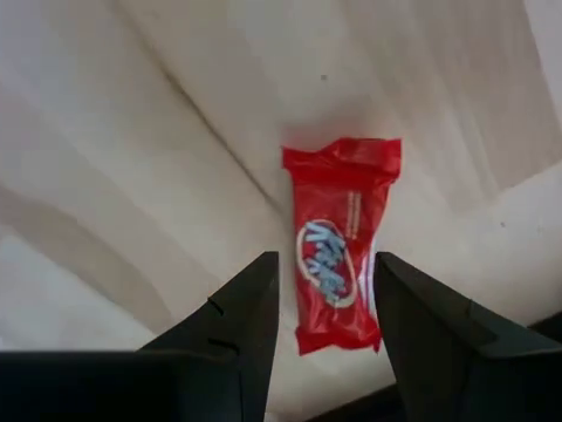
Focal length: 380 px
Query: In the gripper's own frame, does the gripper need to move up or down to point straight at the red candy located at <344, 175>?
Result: Up
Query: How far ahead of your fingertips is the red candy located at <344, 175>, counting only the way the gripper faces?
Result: 2.1 centimetres
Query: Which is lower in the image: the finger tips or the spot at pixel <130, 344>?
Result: The spot at pixel <130, 344>
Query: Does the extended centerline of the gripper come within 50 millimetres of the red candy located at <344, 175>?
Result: Yes
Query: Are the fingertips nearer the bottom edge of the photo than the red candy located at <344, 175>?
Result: Yes
